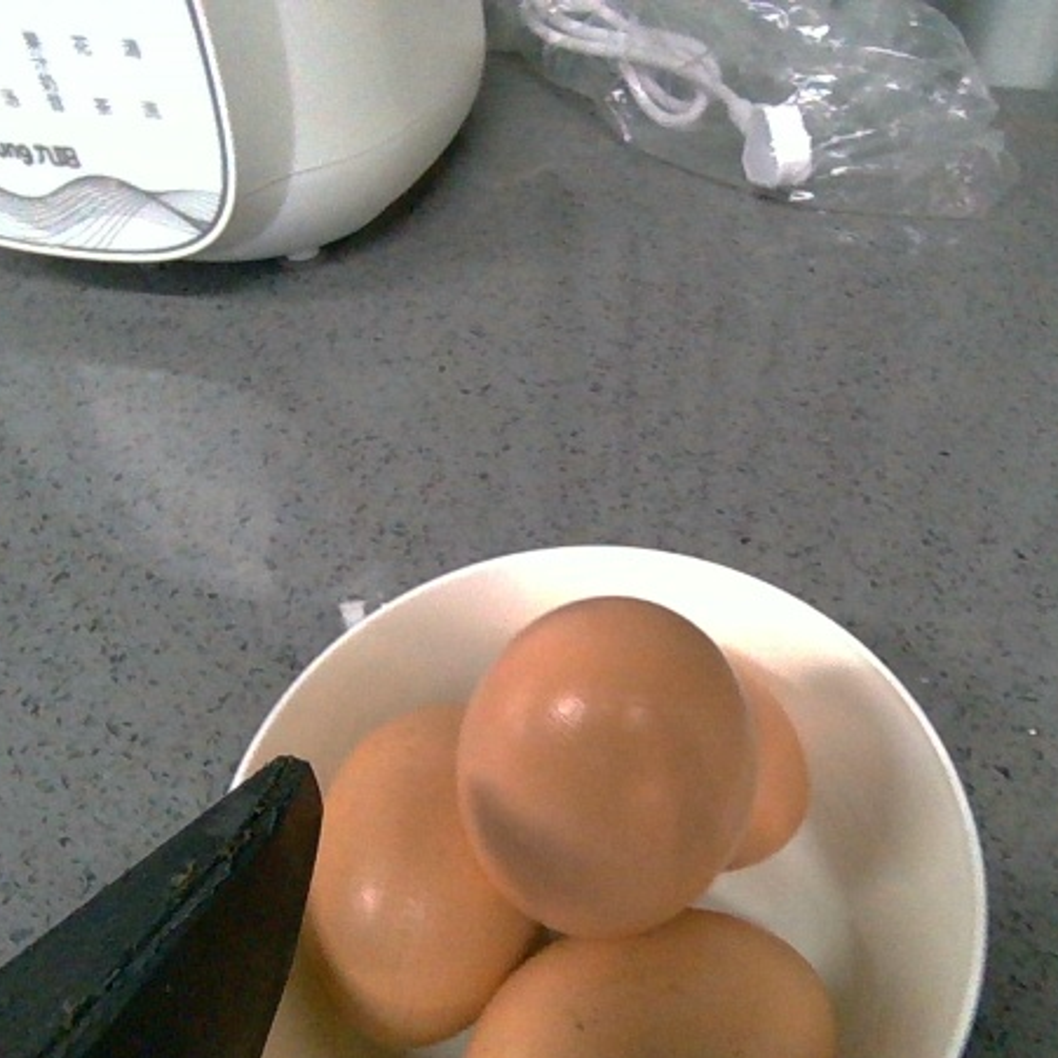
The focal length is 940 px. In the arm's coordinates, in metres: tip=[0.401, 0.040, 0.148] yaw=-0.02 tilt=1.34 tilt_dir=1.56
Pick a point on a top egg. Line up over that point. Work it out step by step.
Top egg: pixel (608, 751)
Spot straight below the gripper: (666, 938)
Gap right in the picture ~ -0.007 m
Gap up in the picture ~ 0.012 m
Picture right, in the arm's axes = (cos(yaw), sin(yaw)) = (cos(-0.02), sin(-0.02)) = (1.000, -0.020)
Picture up, in the arm's axes = (-sin(yaw), cos(yaw)) = (0.020, 1.000)
Move = gap right * picture right + gap up * picture up = -0.007 * (1.000, -0.020) + 0.012 * (0.020, 1.000) = (-0.007, 0.012) m
Goal = tip + move = (0.401, 0.040) + (-0.007, 0.012) = (0.394, 0.052) m
Distance to move = sqrt((-0.007)**2 + 0.012**2) = 0.014 m
Lined up before moving (within 0.02 m)? 0.014 < 0.02, so yes
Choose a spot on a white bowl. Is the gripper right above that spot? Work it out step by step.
White bowl: pixel (873, 890)
Spot straight below the gripper: (666, 938)
Gap right in the picture ~ 0.037 m
Gap up in the picture ~ 0.022 m
Picture right, in the arm's axes = (cos(yaw), sin(yaw)) = (cos(-0.02), sin(-0.02)) = (1.000, -0.020)
Picture up, in the arm's axes = (-sin(yaw), cos(yaw)) = (0.020, 1.000)
Move = gap right * picture right + gap up * picture up = 0.037 * (1.000, -0.020) + 0.022 * (0.020, 1.000) = (0.037, 0.021) m
Goal = tip + move = (0.401, 0.040) + (0.037, 0.021) = (0.438, 0.061) m
Distance to move = sqrt(0.037**2 + 0.021**2) = 0.043 m
Lined up (within 0.02 m)? 0.043 >= 0.02, so no
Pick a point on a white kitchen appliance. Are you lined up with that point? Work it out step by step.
White kitchen appliance: pixel (127, 130)
Spot straight below the gripper: (666, 938)
Gap right in the picture ~ -0.151 m
Gap up in the picture ~ 0.229 m
Picture right, in the arm's axes = (cos(yaw), sin(yaw)) = (cos(-0.02), sin(-0.02)) = (1.000, -0.020)
Picture up, in the arm's axes = (-sin(yaw), cos(yaw)) = (0.020, 1.000)
Move = gap right * picture right + gap up * picture up = -0.151 * (1.000, -0.020) + 0.229 * (0.020, 1.000) = (-0.146, 0.232) m
Goal = tip + move = (0.401, 0.040) + (-0.146, 0.232) = (0.255, 0.272) m
Distance to move = sqrt((-0.146)**2 + 0.232**2) = 0.274 m
Lined up (within 0.02 m)? 0.274 >= 0.02, so no
